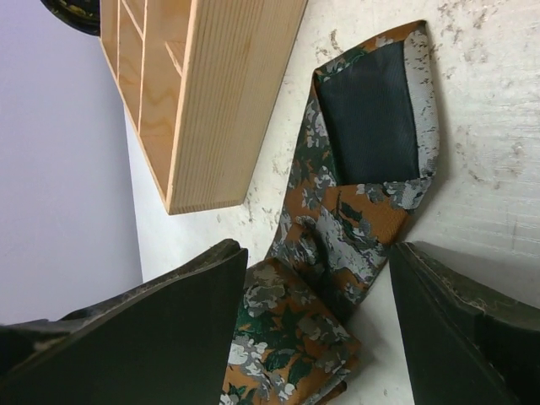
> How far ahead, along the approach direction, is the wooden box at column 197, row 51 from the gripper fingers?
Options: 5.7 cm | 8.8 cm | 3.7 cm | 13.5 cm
8.8 cm
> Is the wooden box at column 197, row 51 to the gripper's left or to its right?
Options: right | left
left
